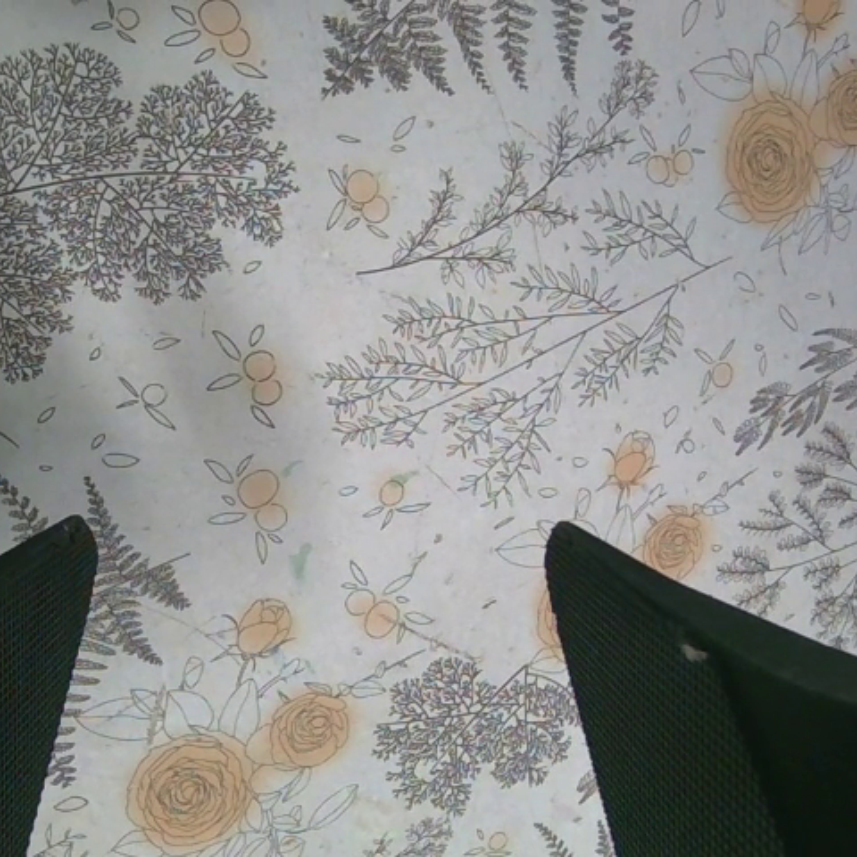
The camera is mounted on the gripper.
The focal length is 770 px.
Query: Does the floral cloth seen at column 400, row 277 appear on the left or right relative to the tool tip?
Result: Right, I think.
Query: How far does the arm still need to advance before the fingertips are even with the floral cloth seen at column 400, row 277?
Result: Around 10.6cm forward.
